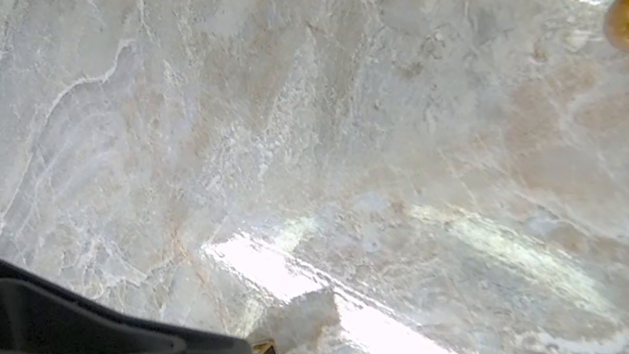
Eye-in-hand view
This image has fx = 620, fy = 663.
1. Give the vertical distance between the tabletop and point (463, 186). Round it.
About 0 cm
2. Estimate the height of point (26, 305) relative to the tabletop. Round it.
About 14 cm
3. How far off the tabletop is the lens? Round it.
About 24 cm
